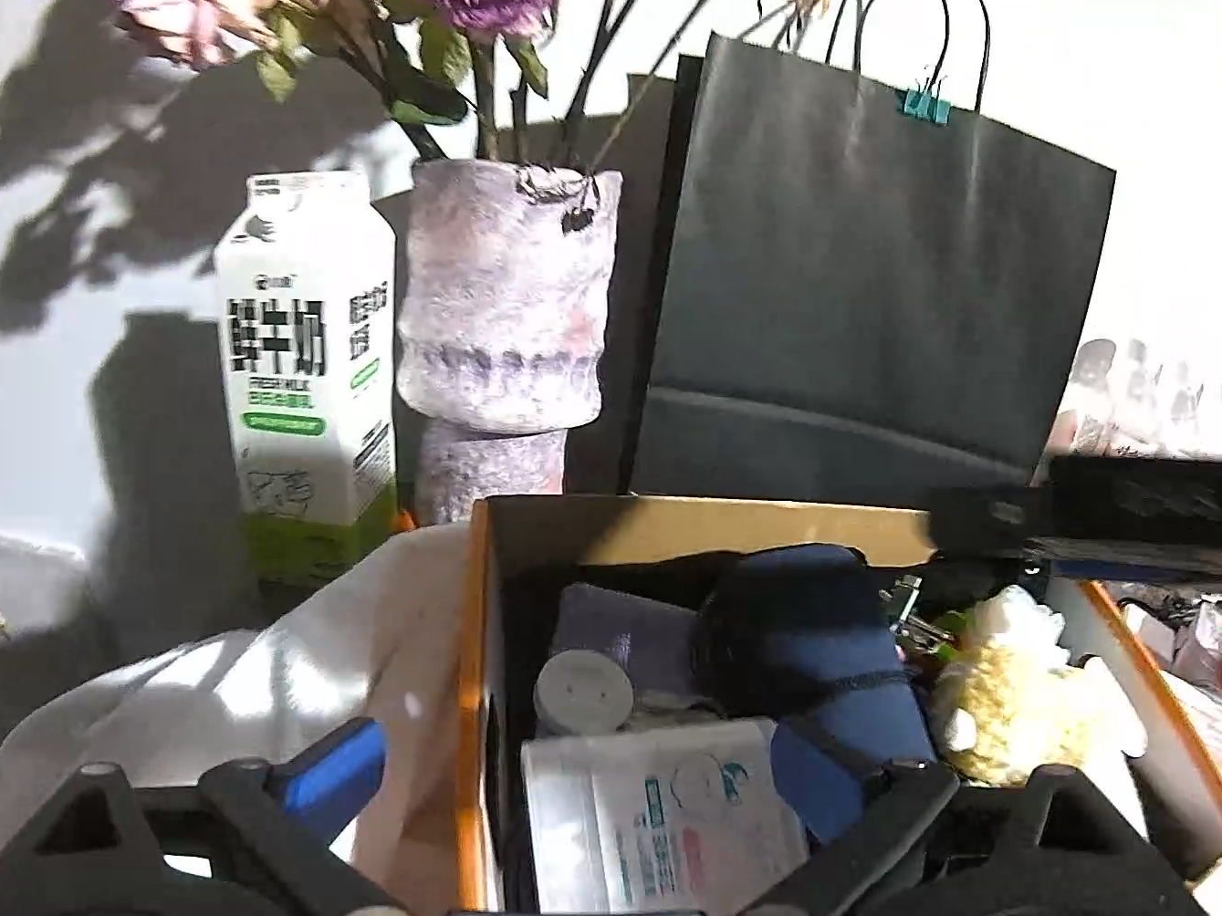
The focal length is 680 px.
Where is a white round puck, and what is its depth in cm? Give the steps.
Position in the image: (584, 692)
Edges: (534, 692), (633, 692)
Apparent span = 633 - 534 = 99 px
Real span ~ 3.9 cm
Depth = focal length * real span / apparent span = 680 * 3.9 / 99 = 26.8 cm
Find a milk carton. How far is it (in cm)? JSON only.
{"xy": [305, 375], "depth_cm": 31.1}
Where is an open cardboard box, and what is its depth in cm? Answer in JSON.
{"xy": [705, 524], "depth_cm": 30.7}
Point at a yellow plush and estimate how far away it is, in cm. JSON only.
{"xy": [1011, 687], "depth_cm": 23.0}
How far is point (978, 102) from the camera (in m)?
0.330
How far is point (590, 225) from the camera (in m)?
0.324
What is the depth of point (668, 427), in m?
0.374
